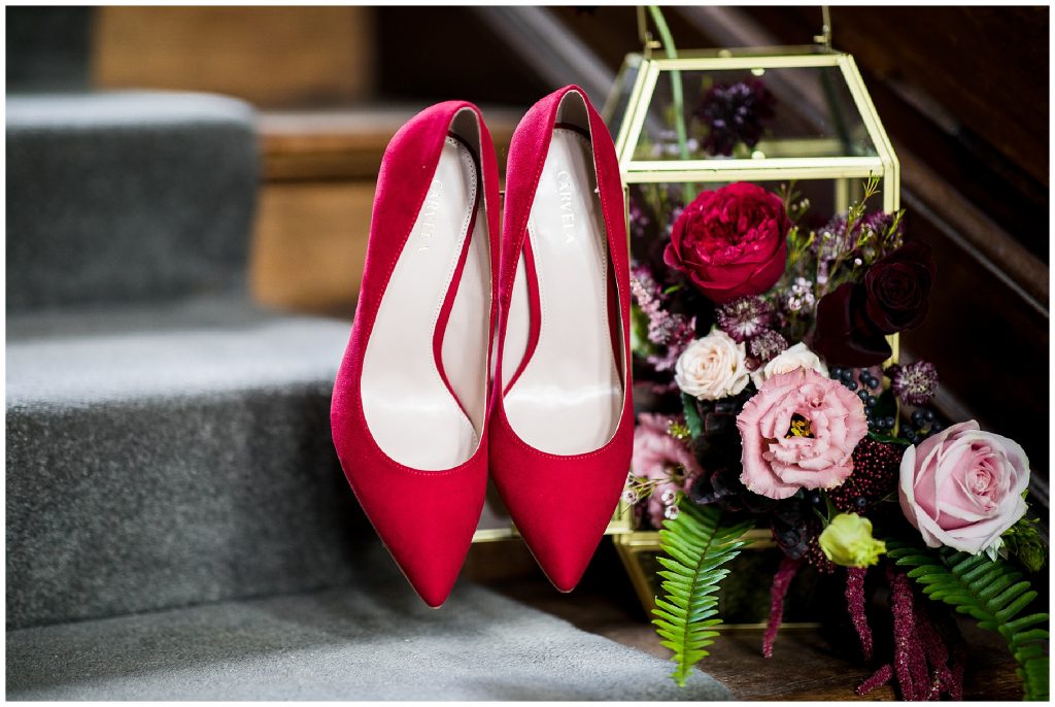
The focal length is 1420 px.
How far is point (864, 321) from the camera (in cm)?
64.2
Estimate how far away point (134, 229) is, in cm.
88.4
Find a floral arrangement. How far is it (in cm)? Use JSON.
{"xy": [814, 426], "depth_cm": 62.9}
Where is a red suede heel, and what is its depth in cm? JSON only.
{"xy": [553, 309], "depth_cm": 70.1}
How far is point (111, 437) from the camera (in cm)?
70.4
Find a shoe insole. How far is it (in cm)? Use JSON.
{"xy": [414, 327], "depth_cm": 68.7}
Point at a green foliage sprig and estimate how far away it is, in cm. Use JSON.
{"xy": [694, 580], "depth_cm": 63.2}
